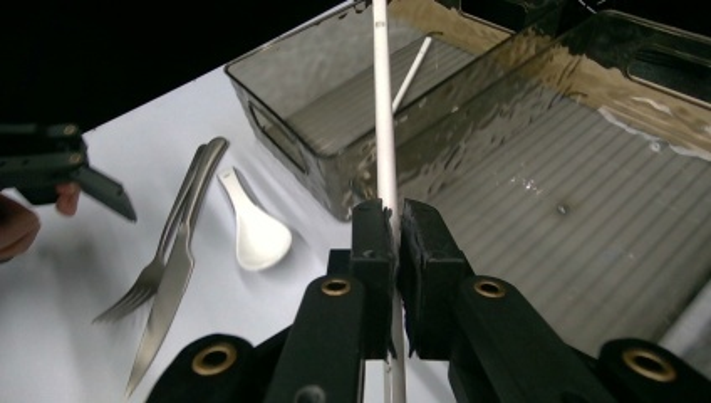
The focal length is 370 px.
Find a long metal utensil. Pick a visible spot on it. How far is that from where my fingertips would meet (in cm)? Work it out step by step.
Where the fingertips would meet: at (383, 222), depth ≈ 11.2 cm
Long metal utensil: at (181, 262), depth ≈ 28.6 cm
Ahead = object depth - fingertip depth = 28.6 - 11.2 = 17.4 cm
Right of the fingertips ≈ -14.5 cm
Down from the fingertips ≈ 4.2 cm
Straight-line distance = sqrt(ahead^2 + right^2 + down^2) = sqrt(17.4^2 + (-14.5)^2 + 4.2^2) = 23.0 cm
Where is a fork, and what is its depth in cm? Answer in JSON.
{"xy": [145, 287], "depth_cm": 27.7}
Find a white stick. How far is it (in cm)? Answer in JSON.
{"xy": [428, 39], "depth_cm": 42.3}
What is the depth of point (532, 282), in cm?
23.5
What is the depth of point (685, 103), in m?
0.277
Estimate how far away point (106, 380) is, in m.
0.241
